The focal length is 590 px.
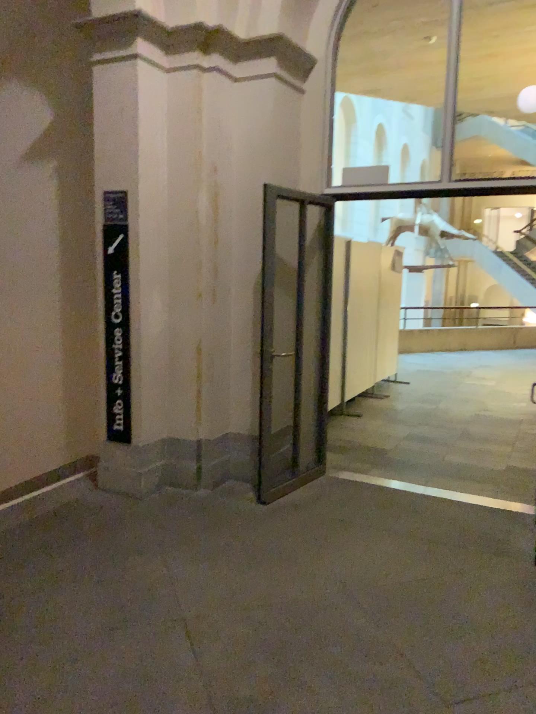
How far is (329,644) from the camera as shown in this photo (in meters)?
2.56

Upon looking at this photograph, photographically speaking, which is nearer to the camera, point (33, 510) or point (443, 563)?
point (443, 563)

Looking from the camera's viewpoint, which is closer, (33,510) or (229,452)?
(33,510)

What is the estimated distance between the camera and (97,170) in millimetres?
3904

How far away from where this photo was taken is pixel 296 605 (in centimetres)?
284

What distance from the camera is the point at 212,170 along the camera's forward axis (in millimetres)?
4078

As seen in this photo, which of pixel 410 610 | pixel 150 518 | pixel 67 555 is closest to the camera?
pixel 410 610

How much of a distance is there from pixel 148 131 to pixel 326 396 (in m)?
2.40

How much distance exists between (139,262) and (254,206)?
914 mm

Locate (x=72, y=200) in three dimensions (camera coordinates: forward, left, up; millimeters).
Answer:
(4559, 1506, 1182)

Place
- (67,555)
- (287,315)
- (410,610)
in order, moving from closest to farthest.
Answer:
(410,610) → (67,555) → (287,315)

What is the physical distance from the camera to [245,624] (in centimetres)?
268

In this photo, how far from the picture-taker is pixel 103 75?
12.5 feet

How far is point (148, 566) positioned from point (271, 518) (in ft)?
3.08

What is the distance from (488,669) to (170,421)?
257cm

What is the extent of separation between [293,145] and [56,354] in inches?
93.9

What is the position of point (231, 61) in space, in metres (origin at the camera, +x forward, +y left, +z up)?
(4.03, 0.25, 1.99)

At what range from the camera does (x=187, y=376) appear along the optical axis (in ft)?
13.9

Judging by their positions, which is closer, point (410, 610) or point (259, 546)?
point (410, 610)

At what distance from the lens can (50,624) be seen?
2643 millimetres

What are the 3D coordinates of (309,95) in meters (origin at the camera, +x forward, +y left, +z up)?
(4.33, -0.30, 1.90)

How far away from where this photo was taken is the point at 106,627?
2.63m

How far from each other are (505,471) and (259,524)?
7.19 ft
